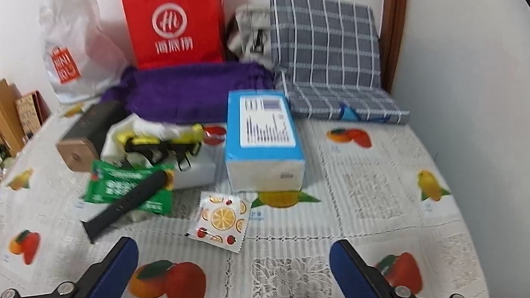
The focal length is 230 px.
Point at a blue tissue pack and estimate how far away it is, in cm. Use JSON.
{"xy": [261, 135], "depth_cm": 27.5}
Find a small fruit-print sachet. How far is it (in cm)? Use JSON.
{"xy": [219, 221], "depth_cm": 25.9}
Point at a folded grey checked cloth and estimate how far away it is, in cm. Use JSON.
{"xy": [328, 44], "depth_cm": 42.7}
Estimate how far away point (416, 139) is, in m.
0.356
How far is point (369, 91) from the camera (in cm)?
44.7
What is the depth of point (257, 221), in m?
0.259
